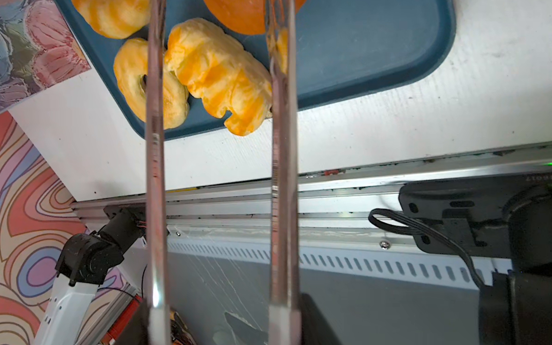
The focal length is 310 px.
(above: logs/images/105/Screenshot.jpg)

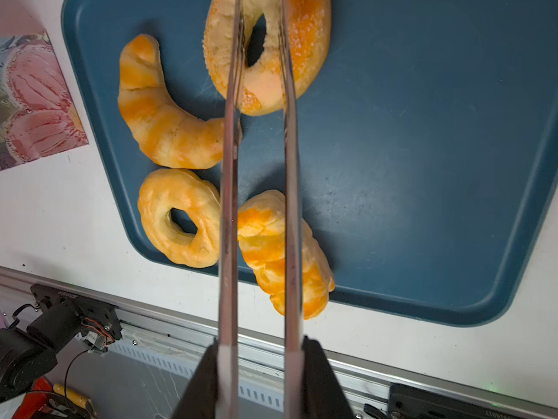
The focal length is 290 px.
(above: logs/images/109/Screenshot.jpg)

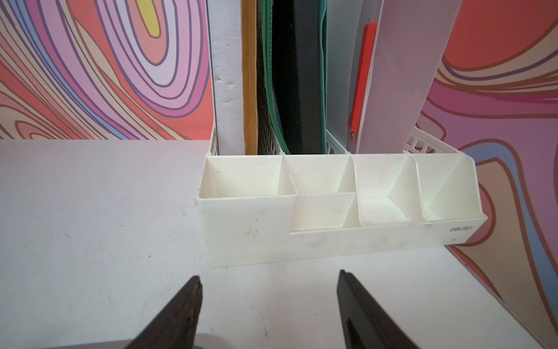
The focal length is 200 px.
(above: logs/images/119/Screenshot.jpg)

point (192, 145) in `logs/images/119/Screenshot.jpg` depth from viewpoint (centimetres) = 42
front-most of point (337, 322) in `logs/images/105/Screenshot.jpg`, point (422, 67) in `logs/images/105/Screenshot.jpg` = point (422, 67) in `logs/images/105/Screenshot.jpg`
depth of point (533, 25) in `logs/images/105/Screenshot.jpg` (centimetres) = 21
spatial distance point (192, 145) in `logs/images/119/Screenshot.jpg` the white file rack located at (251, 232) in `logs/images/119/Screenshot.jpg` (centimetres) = 29
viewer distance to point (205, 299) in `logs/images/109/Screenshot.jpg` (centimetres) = 38
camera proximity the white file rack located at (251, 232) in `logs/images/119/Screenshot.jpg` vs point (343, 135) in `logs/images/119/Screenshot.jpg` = white file rack located at (251, 232) in `logs/images/119/Screenshot.jpg`
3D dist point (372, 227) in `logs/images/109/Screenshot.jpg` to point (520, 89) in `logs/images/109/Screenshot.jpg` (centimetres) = 13
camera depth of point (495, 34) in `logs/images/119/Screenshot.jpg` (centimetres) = 24
